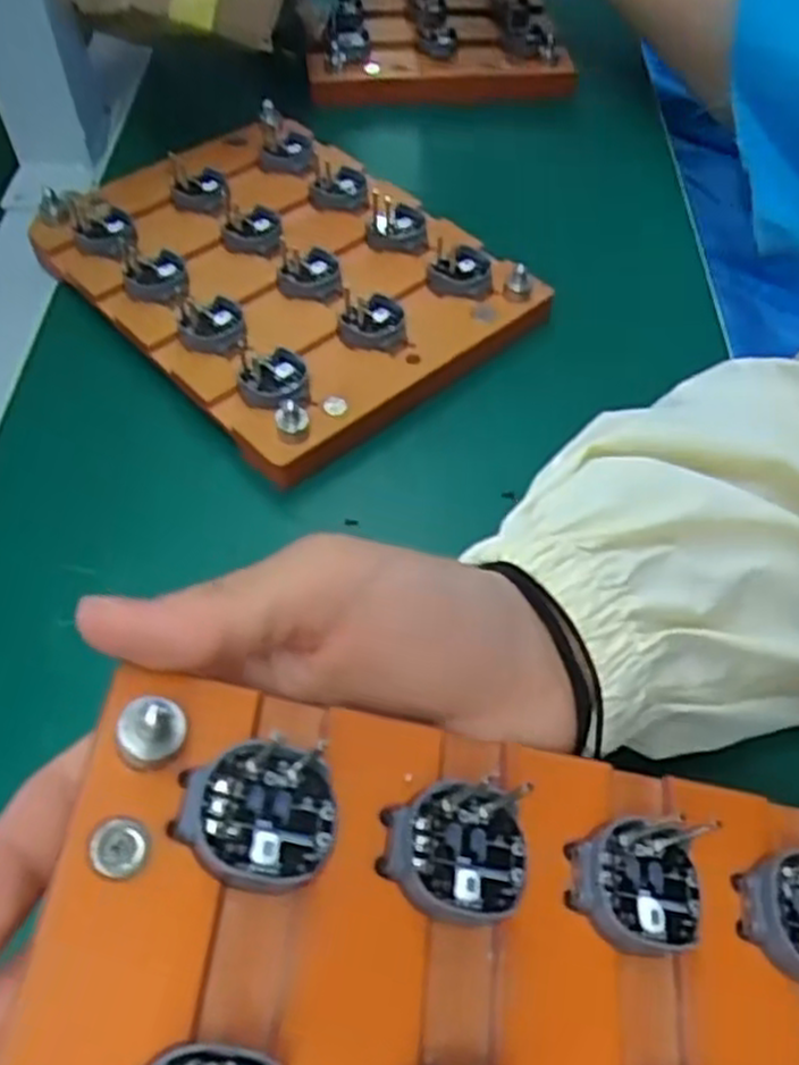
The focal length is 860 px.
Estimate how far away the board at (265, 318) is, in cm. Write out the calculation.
Opposite edges: (30, 230), (551, 301)
Physical span ≈ 22.9 cm
Span in pixels = √((551 − 30)² + (301 − 230)²) = 526 px
Distance = focal length × physical span / span in pixels = 860 × 22.9 / 526 = 37.4 cm
